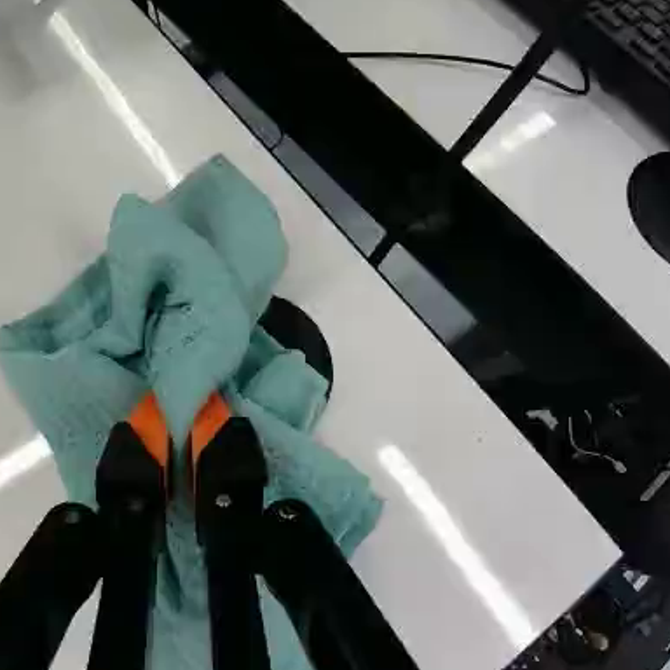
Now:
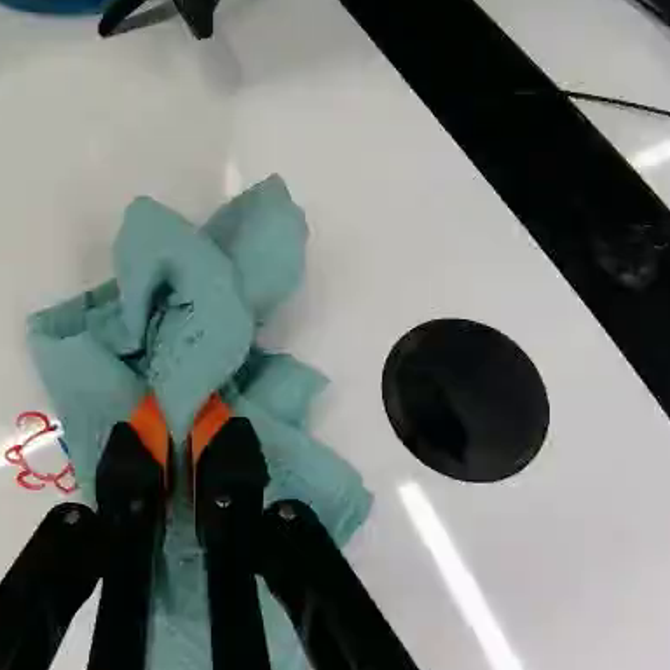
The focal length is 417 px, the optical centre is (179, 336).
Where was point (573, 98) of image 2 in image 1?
[353, 60]
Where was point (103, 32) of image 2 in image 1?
out of view
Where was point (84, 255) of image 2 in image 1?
out of view
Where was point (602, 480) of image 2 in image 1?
[390, 430]
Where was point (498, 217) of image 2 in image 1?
[283, 188]
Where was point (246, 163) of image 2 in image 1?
[39, 168]
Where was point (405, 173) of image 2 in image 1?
[194, 158]
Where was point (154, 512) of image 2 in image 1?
on the gripper
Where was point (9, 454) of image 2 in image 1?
out of view
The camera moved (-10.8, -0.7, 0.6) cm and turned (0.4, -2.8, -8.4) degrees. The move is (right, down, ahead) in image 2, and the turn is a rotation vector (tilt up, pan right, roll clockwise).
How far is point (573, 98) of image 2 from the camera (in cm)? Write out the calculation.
Match in image 1: (353, 60)
Lens distortion: too large to triangulate
Estimated depth ≈ 27.7 cm
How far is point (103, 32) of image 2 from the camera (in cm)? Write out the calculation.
Match in image 1: out of view, so can't triangulate
Estimated depth ≈ 30.8 cm
